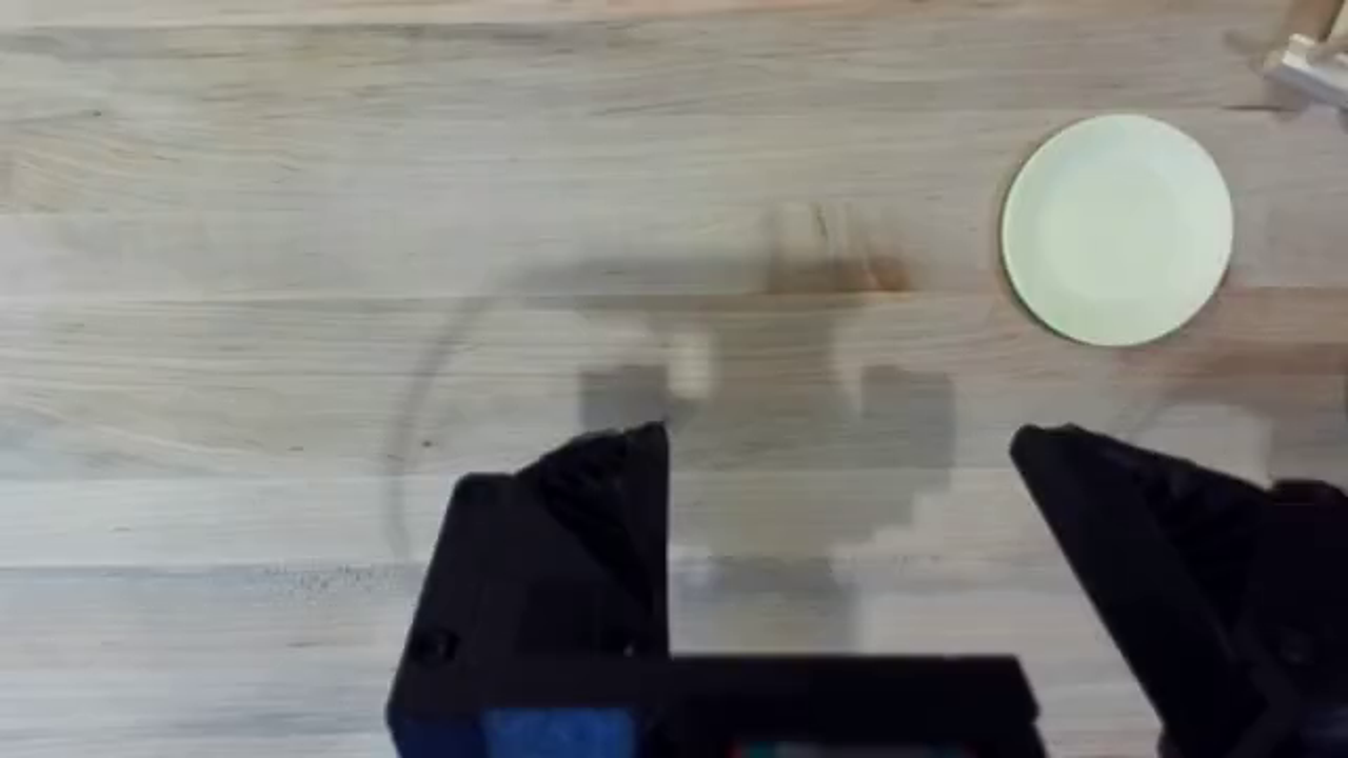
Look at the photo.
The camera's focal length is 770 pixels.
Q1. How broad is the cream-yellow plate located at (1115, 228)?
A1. 11.8 cm

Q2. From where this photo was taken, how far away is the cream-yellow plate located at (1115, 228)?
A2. 38.7 cm

